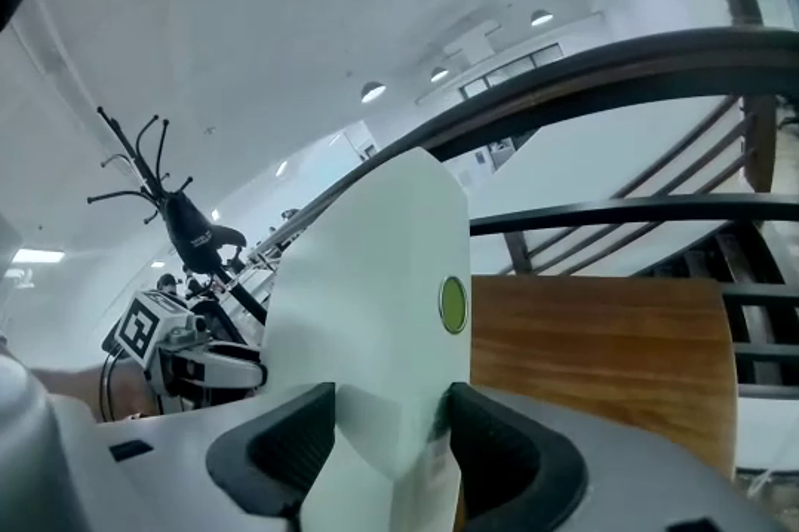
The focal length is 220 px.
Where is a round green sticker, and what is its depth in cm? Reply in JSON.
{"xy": [454, 306], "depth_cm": 9.8}
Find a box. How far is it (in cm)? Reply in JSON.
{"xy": [366, 282], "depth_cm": 10.5}
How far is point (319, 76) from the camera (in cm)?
324.6
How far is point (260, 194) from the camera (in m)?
4.343
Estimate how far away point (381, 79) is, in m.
4.065
